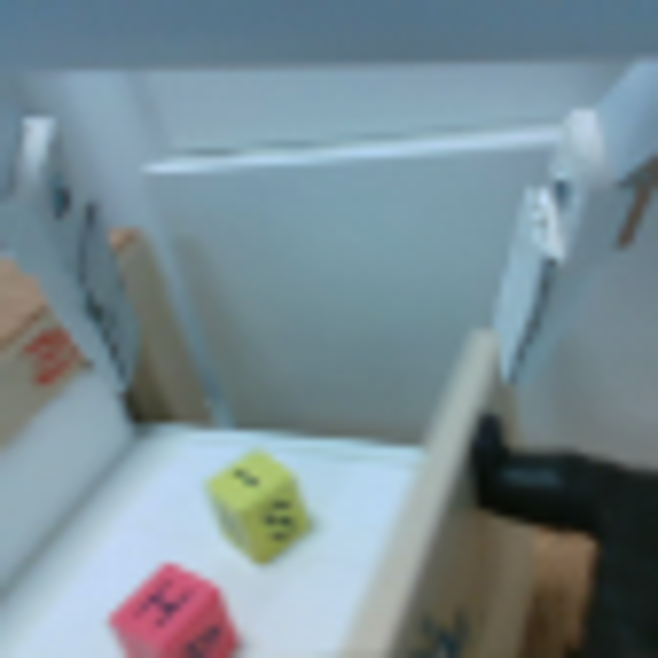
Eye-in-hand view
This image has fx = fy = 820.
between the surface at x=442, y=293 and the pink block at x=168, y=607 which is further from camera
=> surface at x=442, y=293
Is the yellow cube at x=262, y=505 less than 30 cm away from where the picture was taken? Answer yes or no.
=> no
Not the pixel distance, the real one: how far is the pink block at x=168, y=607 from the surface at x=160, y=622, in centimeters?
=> 0.8
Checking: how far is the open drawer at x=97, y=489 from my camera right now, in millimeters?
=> 477
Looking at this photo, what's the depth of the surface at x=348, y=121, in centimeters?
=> 50.9
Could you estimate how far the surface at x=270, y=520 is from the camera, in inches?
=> 15.7
